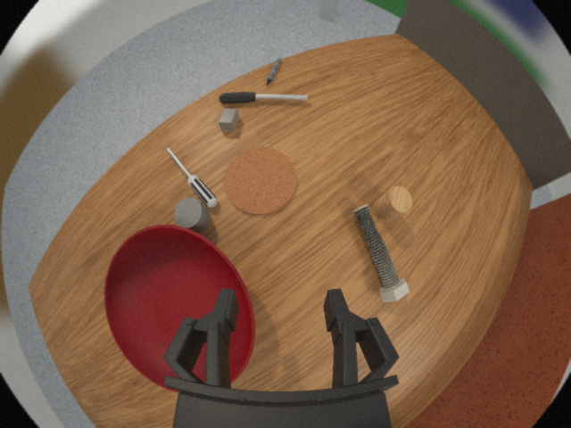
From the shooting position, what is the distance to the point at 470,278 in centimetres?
20.6

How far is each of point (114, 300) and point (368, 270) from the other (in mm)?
299

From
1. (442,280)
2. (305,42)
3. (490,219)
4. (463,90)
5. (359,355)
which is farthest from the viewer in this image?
(305,42)

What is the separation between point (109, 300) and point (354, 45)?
2.044 feet

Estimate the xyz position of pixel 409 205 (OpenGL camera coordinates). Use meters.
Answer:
(0.130, 0.009, -0.186)

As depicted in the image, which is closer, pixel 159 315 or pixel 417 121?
pixel 159 315

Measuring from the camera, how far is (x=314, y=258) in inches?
8.40

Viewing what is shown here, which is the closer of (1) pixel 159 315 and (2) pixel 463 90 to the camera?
(1) pixel 159 315

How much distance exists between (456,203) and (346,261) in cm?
20.9

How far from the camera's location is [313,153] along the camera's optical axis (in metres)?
0.245

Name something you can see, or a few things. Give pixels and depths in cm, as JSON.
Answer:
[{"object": "cap", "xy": [192, 215], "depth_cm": 19.4}, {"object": "bowl", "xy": [169, 292], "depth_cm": 19.4}, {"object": "cylinder", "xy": [393, 204], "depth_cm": 18.5}, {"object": "bolt", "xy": [381, 258], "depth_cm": 19.2}, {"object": "screwdriver", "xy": [196, 184], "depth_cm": 21.7}, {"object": "coaster", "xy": [260, 180], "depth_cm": 23.0}]

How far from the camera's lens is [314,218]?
0.224 meters

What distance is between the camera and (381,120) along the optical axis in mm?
265

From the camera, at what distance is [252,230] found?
0.720 ft

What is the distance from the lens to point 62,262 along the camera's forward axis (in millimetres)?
194

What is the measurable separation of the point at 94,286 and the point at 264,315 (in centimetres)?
26.2

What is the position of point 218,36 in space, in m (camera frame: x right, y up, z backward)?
(-0.819, 2.163, -1.696)

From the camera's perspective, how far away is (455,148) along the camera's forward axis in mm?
262
